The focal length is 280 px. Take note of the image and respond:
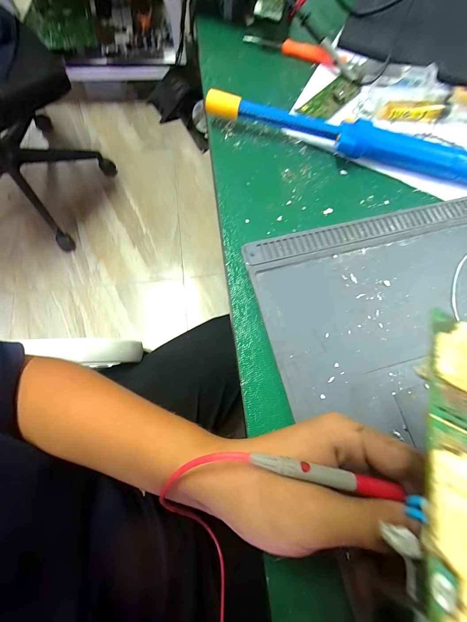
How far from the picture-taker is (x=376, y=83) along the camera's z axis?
1.074 feet

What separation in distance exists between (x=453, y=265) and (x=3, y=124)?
1063 mm

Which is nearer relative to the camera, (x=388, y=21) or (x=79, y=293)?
(x=388, y=21)

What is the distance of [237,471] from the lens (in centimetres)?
15.4

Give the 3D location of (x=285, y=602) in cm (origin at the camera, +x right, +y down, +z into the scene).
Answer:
(3.4, 19.2, 18.7)

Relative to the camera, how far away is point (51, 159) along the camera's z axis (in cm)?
110.2

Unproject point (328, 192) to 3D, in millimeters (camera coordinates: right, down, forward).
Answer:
(96, -121, 288)

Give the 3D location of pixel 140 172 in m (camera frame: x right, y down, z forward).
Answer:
(-0.422, -0.630, 1.294)

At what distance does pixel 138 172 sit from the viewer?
4.239 feet

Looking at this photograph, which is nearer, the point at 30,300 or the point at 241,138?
the point at 241,138

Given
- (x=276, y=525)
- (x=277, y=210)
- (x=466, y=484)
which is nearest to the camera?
(x=466, y=484)

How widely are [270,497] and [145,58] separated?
155.0 centimetres

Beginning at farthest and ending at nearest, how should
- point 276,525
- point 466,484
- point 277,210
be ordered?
1. point 277,210
2. point 276,525
3. point 466,484

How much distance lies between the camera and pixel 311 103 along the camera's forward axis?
321 mm

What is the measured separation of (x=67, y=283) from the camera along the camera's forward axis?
41.19 inches

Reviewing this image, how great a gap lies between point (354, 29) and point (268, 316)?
1.247 feet

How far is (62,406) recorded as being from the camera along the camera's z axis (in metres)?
0.240

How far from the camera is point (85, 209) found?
118.9cm

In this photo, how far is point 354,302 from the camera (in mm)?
253

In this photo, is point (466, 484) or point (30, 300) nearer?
point (466, 484)

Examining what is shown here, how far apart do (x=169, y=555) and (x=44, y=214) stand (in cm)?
111.5

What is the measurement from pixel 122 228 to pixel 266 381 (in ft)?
3.578

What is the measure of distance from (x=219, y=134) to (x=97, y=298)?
90.3cm
